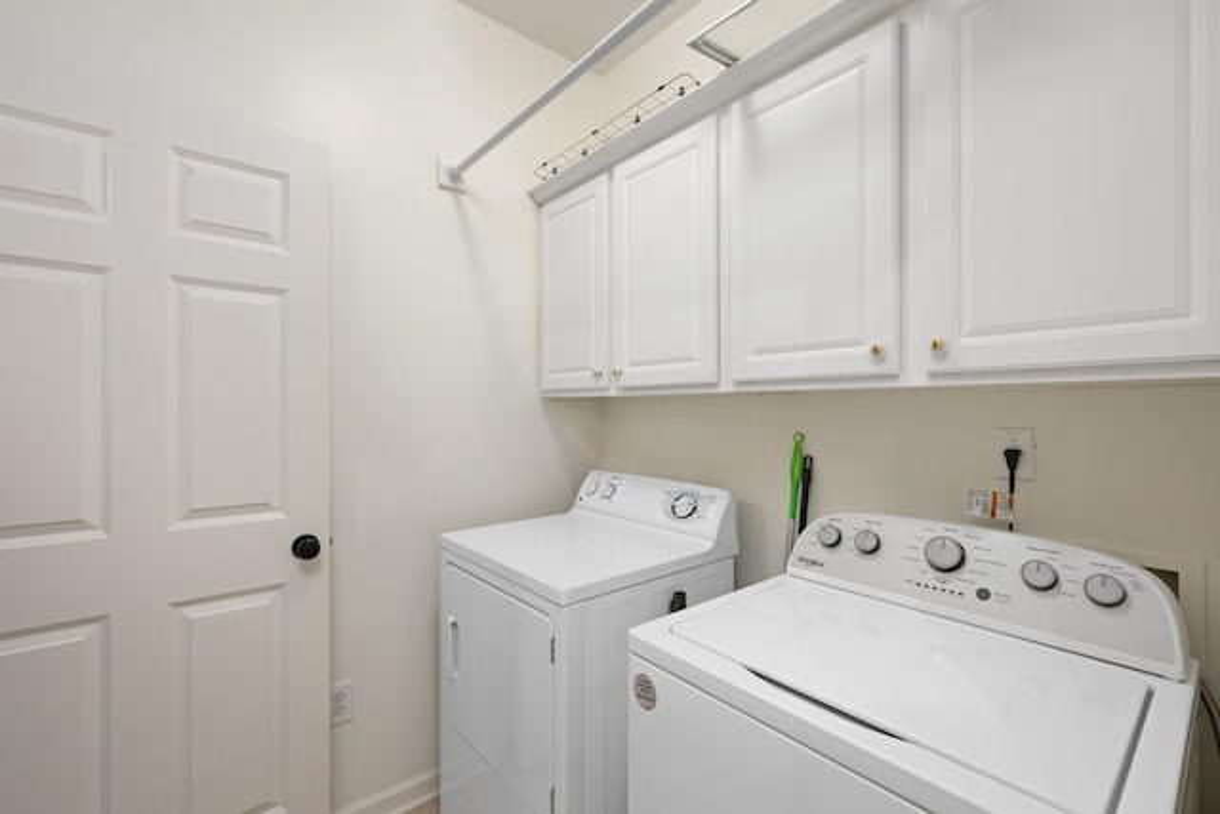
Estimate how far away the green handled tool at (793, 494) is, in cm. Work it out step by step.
Edges: (799, 431), (787, 557)
Actual span across the line of sight ≈ 38.5 cm
Span in the image = √((799 - 787)² + (557 - 431)²) = 127 px
Focal length ≈ 540 px
Depth = focal length × actual span / span in the image = 540 × 38.5 / 127 = 163.7 cm
